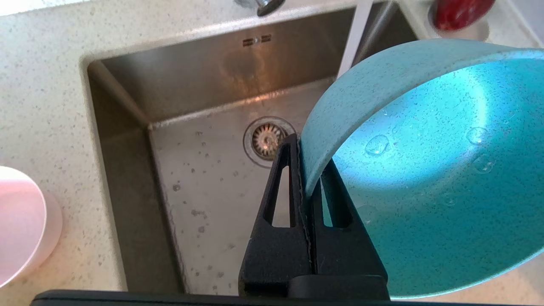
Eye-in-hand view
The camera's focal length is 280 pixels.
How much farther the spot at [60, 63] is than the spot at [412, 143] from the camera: 8 inches.
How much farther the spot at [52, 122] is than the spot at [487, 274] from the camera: 8 inches.
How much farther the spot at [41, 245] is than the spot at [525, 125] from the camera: 5 inches.
